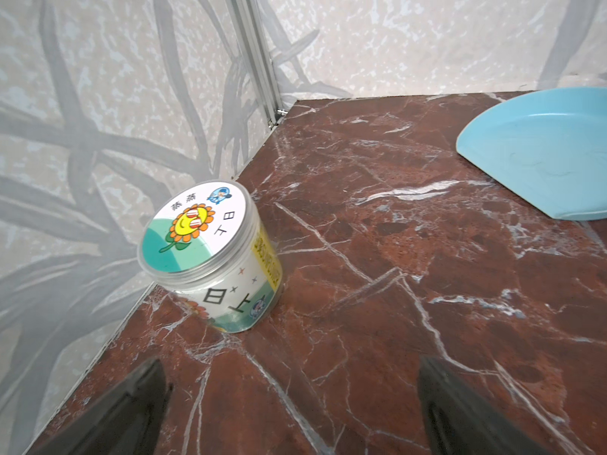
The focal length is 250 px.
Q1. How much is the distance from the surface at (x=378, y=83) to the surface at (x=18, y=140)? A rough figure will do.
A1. 17 inches

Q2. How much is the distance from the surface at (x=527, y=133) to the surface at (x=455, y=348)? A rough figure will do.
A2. 9 inches

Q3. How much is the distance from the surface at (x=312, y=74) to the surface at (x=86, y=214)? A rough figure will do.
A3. 15 inches

